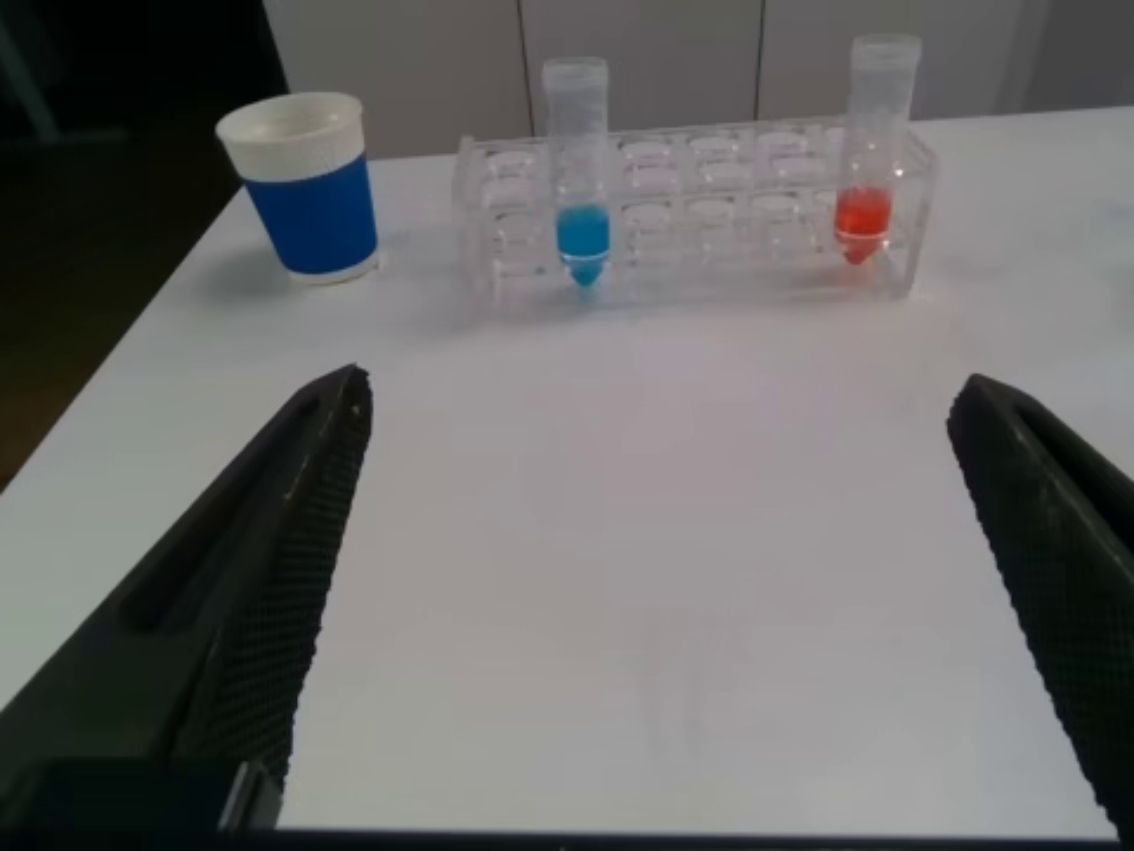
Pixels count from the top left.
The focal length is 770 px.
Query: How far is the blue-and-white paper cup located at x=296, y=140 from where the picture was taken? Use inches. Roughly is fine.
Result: 15
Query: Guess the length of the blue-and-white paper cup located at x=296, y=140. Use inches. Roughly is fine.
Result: 4
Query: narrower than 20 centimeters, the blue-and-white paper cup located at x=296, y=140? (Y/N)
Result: Y
